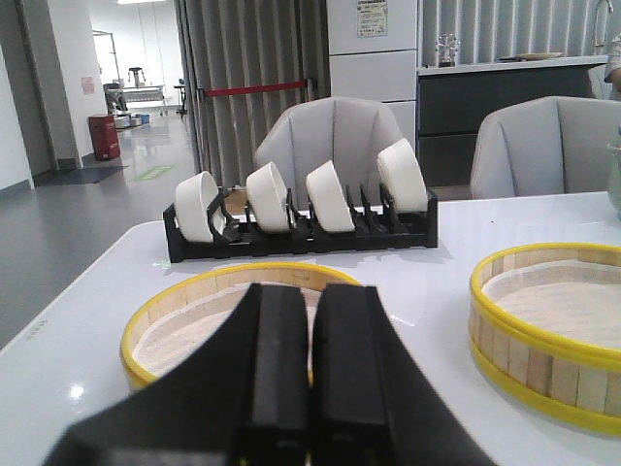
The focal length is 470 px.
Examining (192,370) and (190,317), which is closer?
(192,370)

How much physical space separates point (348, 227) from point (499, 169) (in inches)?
19.13

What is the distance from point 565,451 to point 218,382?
35.5cm

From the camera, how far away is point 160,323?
469mm

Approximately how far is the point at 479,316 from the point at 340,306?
355 mm

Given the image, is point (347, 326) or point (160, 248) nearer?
point (347, 326)

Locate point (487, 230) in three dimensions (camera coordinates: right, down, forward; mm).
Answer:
(281, 30, 762)

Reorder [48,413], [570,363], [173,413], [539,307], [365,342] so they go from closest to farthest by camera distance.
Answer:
[173,413] < [365,342] < [570,363] < [48,413] < [539,307]

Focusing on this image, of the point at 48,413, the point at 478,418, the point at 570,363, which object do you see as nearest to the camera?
the point at 570,363

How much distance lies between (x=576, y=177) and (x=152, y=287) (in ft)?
2.984

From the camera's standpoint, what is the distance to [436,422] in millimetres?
73

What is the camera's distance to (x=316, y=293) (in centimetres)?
51.0

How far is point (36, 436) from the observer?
386 millimetres

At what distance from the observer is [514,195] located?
40.88 inches

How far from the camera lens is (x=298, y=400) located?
78 millimetres

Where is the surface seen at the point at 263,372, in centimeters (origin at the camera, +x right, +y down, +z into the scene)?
(-0.8, 2.8, 8.4)

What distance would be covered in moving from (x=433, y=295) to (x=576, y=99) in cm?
78.4

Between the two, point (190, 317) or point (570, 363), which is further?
point (190, 317)

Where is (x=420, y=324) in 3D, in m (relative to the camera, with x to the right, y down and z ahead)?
(0.117, 0.121, 0.510)

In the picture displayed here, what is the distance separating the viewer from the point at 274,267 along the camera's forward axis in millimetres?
527

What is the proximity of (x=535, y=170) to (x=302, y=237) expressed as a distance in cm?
63.2

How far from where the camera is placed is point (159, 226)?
893 millimetres

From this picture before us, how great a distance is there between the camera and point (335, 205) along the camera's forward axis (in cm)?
69.2
